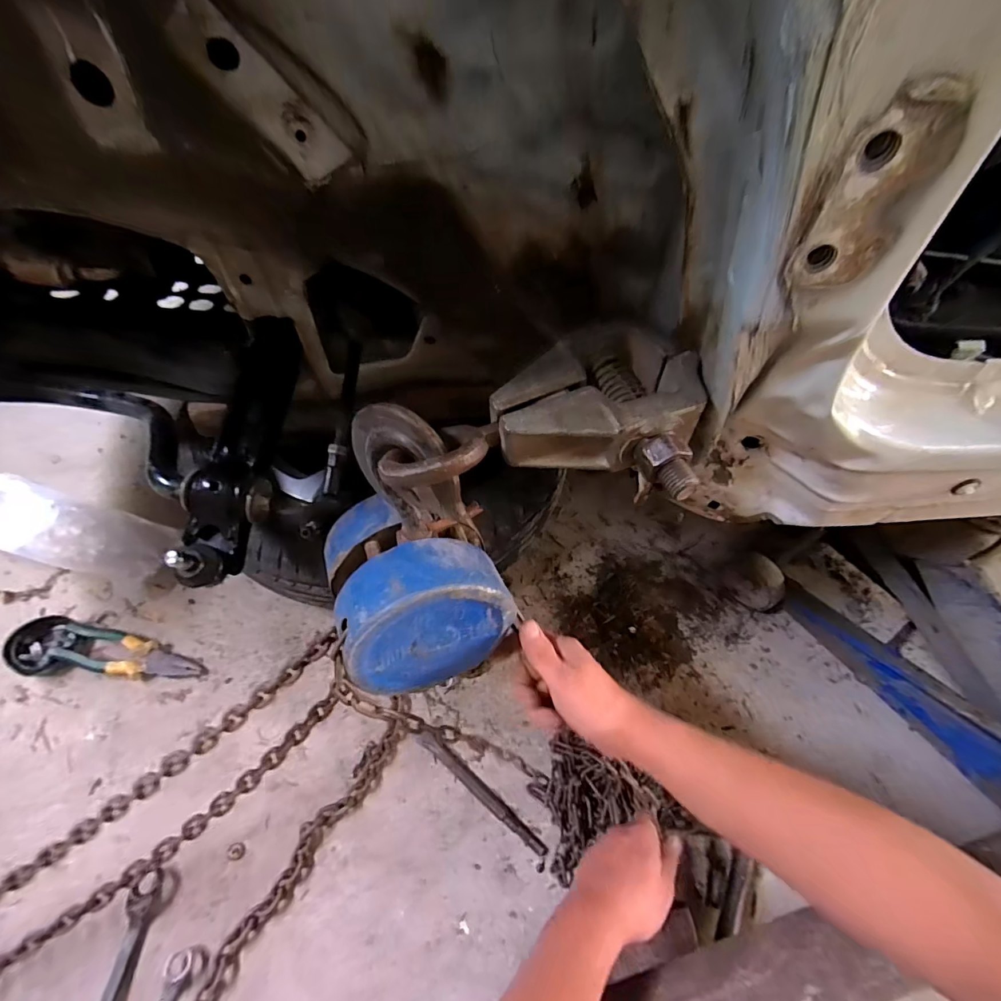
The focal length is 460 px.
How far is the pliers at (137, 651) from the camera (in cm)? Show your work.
Edge pixels: (52, 634), (206, 674)
Physical size across the view ≈ 21.7 cm
Size in the image = √((206 - 52)² + (674 - 634)²) = 159 px
Distance = focal length × physical size / size in the image = 460 × 21.7 / 159 = 62.8 cm
